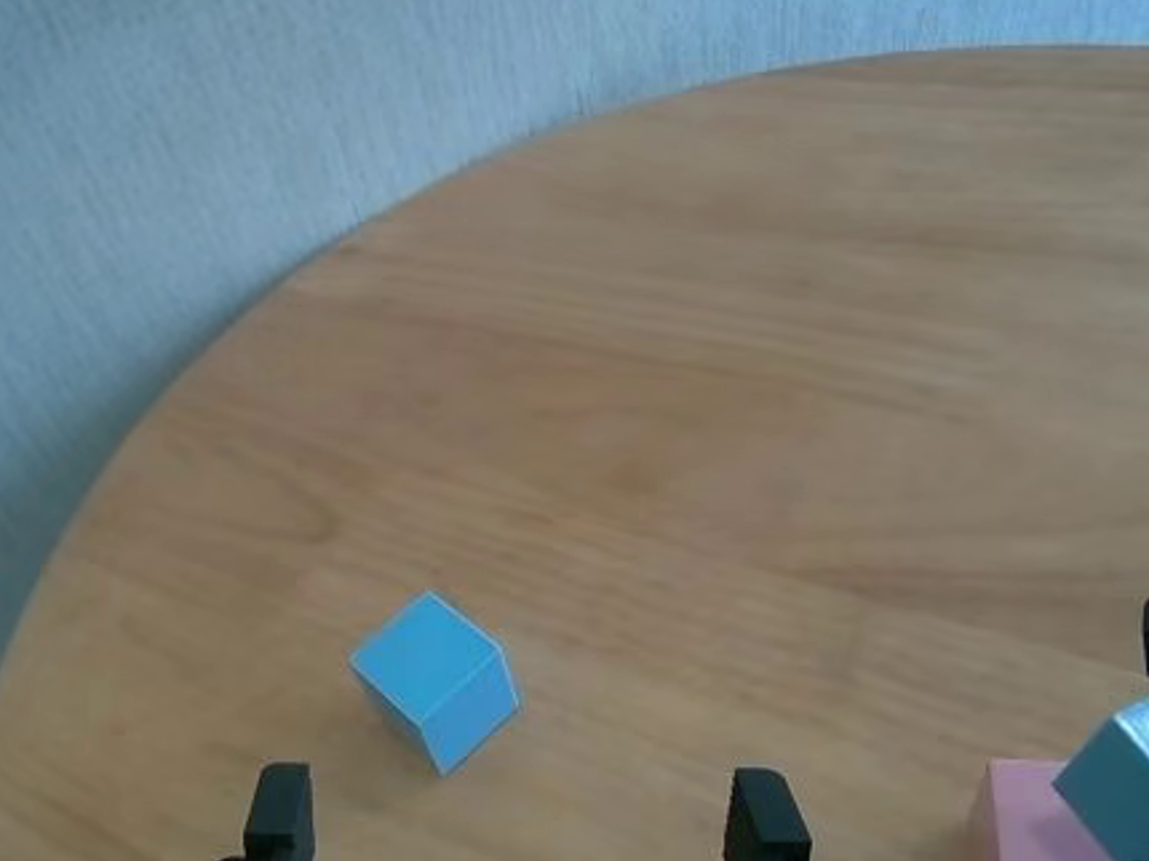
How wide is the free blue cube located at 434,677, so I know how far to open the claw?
approximately 42 millimeters
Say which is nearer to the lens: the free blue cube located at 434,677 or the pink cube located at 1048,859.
the pink cube
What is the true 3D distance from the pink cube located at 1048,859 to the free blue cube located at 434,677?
approximately 144 millimeters
